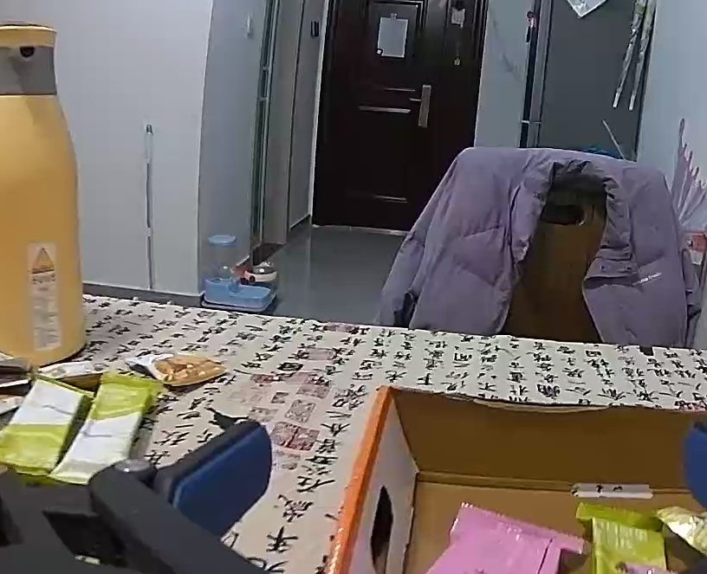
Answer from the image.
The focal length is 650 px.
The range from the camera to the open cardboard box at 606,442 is 0.396 metres.
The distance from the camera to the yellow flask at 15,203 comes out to 0.512 metres.
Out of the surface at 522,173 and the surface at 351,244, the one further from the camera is the surface at 351,244.
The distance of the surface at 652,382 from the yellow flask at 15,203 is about 0.624 metres.
